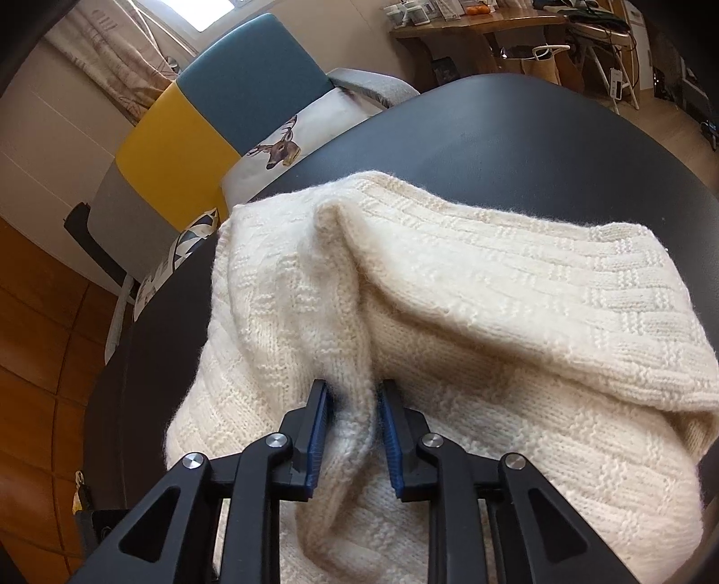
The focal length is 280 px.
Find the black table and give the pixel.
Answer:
[517,135]

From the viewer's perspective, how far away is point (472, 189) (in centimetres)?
18.0

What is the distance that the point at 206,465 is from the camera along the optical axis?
2.57 inches

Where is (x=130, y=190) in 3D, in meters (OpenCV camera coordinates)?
(-0.815, -0.442, 0.684)

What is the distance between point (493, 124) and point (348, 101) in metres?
0.440

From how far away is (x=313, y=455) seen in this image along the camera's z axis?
0.076m

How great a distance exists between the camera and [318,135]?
52.8 cm

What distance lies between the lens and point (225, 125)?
0.643 m

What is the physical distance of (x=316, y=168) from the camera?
0.312m

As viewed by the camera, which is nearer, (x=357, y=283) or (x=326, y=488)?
(x=326, y=488)

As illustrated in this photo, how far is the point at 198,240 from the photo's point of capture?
654 millimetres

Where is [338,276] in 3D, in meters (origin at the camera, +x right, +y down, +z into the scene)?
(-0.007, -0.016, 0.123)

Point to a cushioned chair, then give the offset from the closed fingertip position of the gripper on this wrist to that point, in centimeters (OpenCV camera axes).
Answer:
(234, 95), offset (-36.2, -69.3, 45.2)

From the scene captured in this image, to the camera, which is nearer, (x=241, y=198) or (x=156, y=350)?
(x=156, y=350)

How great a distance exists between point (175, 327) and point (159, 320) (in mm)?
91

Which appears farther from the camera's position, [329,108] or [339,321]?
[329,108]

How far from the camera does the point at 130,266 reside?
87.2 cm

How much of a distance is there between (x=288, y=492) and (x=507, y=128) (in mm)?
311

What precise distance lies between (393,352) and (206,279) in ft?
0.994
